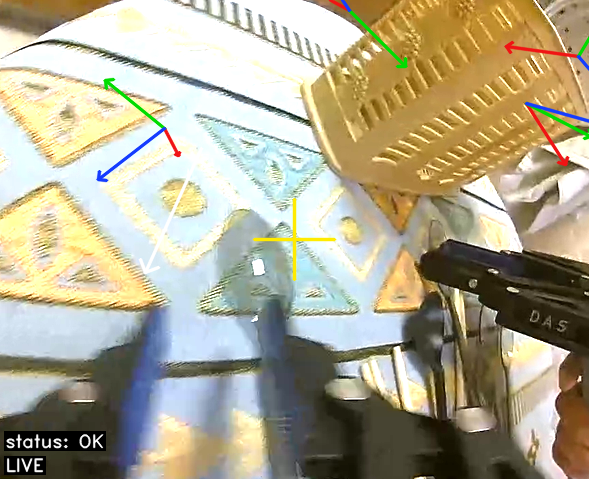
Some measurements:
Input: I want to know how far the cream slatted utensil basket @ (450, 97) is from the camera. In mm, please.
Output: approximately 190 millimeters
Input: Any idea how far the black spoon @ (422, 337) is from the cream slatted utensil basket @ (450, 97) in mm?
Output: approximately 125 millimeters
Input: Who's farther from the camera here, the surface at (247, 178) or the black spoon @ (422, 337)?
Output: the black spoon @ (422, 337)
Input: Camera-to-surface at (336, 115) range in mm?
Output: approximately 231 millimeters
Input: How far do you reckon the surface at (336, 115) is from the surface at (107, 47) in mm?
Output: approximately 129 millimeters
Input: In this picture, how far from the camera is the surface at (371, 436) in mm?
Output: approximately 76 millimeters
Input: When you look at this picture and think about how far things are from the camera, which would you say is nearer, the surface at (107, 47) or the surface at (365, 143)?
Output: the surface at (107, 47)
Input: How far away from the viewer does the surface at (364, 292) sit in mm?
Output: approximately 216 millimeters
